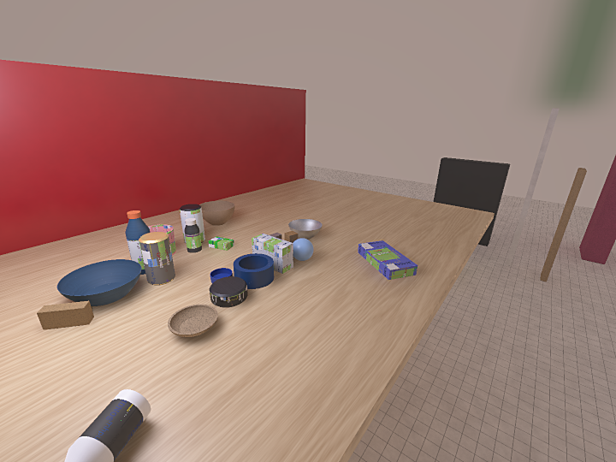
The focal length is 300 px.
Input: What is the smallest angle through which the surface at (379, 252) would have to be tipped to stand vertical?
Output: about 90 deg
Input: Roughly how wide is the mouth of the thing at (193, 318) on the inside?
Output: about 86 mm
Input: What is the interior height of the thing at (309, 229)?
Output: about 42 mm
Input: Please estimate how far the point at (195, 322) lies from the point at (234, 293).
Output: about 98 mm
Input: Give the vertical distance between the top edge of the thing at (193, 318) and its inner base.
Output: about 18 mm
